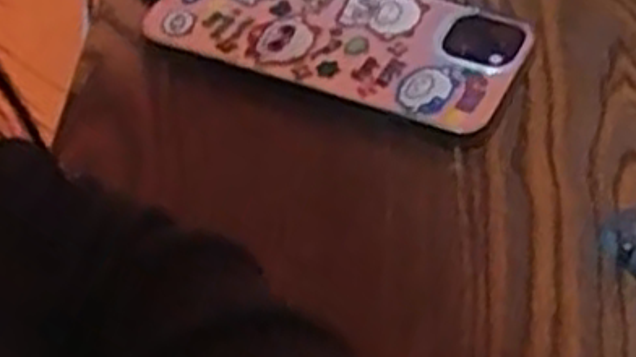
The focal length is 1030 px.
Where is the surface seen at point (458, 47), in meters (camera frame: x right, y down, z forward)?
(0.056, -0.052, 0.409)

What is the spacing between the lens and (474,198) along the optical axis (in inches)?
14.70

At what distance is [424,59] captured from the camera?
0.409 m

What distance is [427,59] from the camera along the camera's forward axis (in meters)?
0.409

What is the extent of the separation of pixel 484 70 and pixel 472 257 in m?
0.077

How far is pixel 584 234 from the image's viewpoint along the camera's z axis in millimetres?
358

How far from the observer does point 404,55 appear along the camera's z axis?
412 mm

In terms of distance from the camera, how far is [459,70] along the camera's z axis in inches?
15.75

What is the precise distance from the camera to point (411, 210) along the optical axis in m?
0.386

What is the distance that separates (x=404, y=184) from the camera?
387 millimetres

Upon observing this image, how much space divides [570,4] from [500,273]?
157 millimetres

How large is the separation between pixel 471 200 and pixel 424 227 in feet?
0.070

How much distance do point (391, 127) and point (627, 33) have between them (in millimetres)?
125

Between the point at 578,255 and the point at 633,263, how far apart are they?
0.069 feet

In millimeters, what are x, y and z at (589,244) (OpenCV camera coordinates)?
(95, 23, 352)

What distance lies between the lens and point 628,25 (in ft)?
1.451

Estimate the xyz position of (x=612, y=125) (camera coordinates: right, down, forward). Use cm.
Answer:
(11.5, -2.1, 39.4)

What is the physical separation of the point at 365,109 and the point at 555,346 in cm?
11.7
